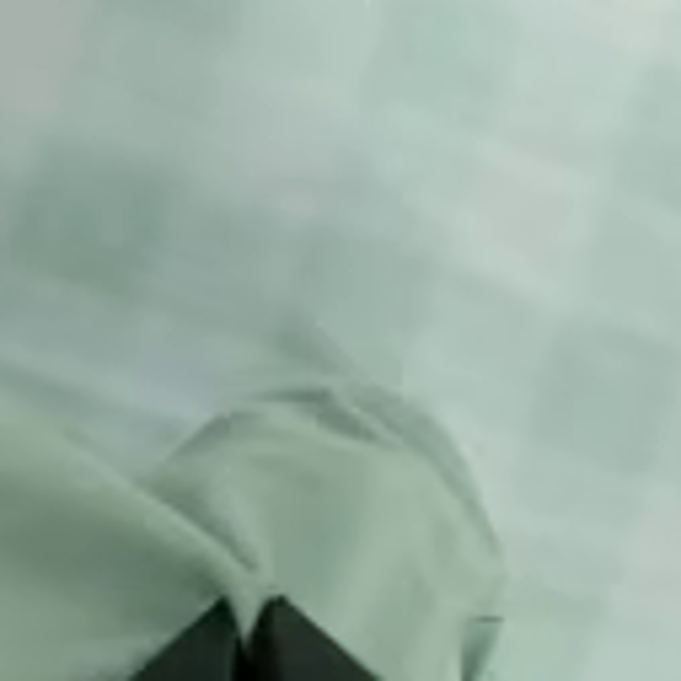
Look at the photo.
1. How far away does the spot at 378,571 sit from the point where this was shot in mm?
347
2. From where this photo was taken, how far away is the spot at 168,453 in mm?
349
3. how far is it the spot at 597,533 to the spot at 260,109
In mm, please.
162
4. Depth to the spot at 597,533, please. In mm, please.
375
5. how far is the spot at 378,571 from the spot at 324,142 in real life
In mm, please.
126
